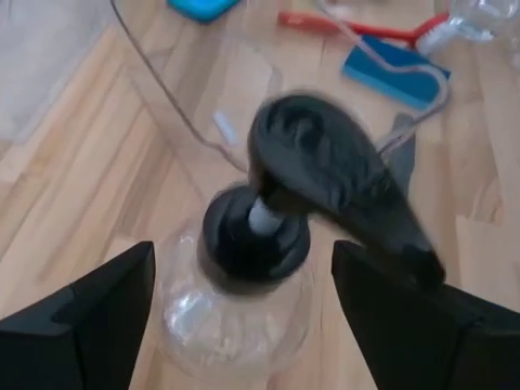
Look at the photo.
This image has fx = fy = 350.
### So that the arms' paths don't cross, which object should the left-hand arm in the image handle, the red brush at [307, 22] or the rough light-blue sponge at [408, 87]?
The red brush

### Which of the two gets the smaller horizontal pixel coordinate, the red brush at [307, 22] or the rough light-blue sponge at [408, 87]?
The red brush

